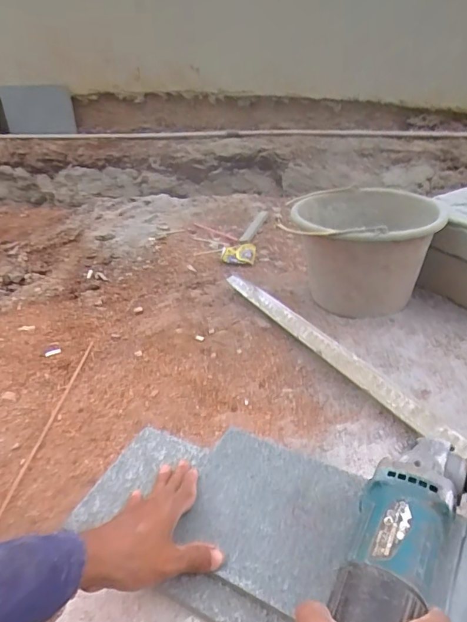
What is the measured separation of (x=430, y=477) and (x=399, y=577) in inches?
3.39

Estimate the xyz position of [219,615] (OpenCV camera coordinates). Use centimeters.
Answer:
(-1.3, 26.7, 38.6)

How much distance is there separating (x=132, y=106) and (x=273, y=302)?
202.5 centimetres

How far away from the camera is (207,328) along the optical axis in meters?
0.91

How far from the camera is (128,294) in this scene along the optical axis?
1138mm

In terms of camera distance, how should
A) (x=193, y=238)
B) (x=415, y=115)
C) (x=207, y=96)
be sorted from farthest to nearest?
1. (x=207, y=96)
2. (x=415, y=115)
3. (x=193, y=238)

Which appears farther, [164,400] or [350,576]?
[164,400]

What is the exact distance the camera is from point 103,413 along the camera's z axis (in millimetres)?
744

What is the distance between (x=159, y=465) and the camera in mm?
528

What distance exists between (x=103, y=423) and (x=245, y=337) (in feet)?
1.00

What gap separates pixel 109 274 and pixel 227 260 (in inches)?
13.44

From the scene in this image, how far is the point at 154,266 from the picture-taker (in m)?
1.26

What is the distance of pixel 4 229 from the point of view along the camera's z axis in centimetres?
187.8

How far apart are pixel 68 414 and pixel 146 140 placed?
2.25m

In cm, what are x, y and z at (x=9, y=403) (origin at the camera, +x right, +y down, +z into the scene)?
(-41.1, 17.0, 81.1)

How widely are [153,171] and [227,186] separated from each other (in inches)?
16.39

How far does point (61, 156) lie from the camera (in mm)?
2566

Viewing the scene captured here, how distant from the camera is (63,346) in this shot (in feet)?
3.13

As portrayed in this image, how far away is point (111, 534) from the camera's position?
14.46 inches

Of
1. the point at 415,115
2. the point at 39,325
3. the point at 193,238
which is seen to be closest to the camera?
the point at 39,325

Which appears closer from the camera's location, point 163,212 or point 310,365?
point 310,365

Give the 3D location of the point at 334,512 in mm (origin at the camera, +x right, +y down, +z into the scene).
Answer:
(99, 198, 435)
